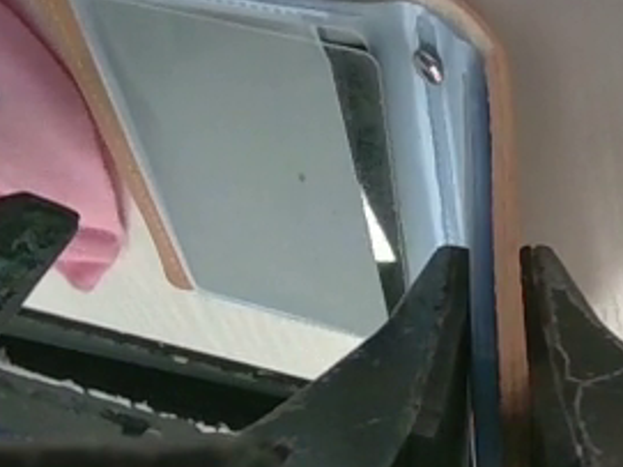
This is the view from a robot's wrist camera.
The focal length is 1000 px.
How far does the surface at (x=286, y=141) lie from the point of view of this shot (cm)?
approx. 19 centimeters
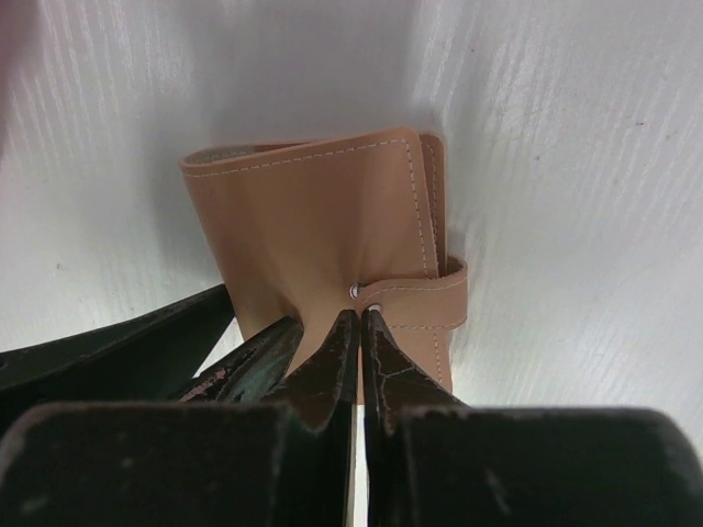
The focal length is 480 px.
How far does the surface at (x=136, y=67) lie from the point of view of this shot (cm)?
approx. 14 centimeters
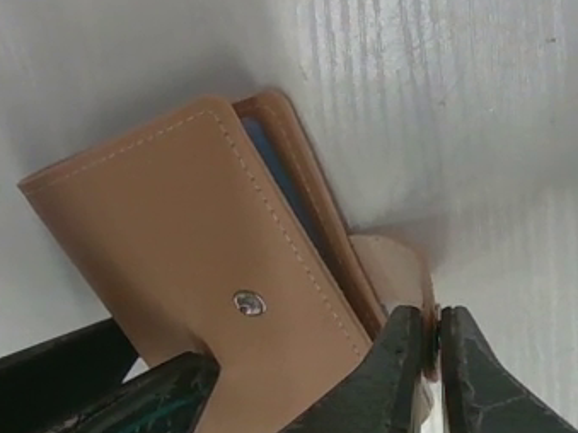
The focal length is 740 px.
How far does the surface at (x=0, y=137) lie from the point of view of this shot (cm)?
approx. 23 centimeters
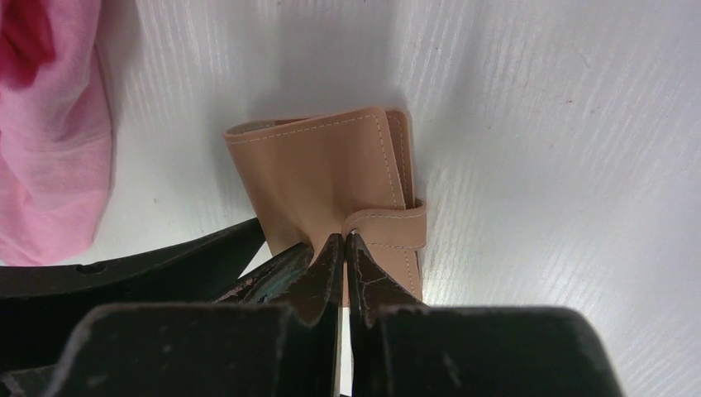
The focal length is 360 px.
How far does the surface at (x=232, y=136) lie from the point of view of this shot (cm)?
approx. 15 centimeters
